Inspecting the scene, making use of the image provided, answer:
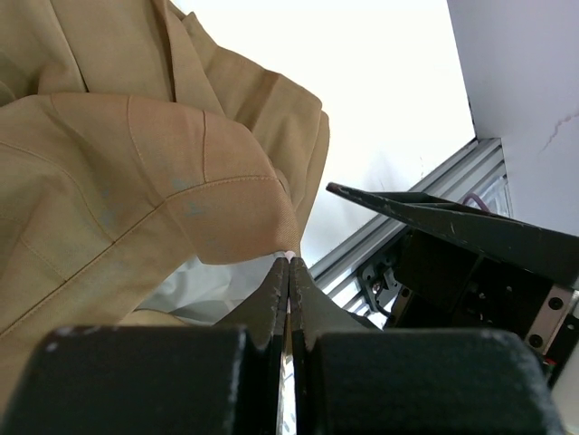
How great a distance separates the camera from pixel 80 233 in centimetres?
21.8

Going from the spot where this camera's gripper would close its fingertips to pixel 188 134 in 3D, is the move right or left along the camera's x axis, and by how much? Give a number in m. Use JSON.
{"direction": "left", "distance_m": 0.062}

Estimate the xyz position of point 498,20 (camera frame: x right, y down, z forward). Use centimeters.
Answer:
(32.7, -29.4, 53.9)

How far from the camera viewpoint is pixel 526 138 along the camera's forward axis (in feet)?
1.941

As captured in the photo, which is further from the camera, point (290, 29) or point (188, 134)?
point (290, 29)

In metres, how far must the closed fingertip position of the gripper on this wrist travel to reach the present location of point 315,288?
0.046

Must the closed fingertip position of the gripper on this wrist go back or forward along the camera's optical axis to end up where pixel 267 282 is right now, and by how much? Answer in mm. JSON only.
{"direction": "back", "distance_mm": 39}

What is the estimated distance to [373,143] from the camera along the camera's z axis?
44.8cm

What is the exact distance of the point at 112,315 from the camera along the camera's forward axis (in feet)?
0.739

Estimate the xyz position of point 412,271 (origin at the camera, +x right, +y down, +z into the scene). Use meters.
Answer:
(0.075, 0.035, 0.210)

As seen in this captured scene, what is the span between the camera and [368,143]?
443 millimetres

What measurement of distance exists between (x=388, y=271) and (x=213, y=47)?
327 millimetres

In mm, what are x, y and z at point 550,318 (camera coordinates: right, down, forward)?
(115, 46, 151)

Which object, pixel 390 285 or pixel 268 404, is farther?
pixel 390 285

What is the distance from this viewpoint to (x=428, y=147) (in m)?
0.518

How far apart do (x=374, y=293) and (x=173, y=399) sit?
44.5 cm

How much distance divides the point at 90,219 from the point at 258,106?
17.5 cm

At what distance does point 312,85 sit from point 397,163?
0.169 m

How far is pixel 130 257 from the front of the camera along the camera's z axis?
0.234 meters

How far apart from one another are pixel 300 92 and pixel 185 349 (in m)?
0.345

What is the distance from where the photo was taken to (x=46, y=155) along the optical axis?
0.212 m

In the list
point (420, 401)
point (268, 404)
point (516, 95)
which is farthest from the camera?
point (516, 95)

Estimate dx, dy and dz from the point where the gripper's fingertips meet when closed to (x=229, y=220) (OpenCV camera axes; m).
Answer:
(-0.034, -0.013, 0.070)

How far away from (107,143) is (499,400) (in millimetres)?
242

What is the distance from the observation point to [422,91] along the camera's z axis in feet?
1.637

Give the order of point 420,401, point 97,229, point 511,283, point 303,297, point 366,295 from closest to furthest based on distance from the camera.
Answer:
point 420,401 < point 303,297 < point 511,283 < point 97,229 < point 366,295

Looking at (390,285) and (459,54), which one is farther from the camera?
(459,54)
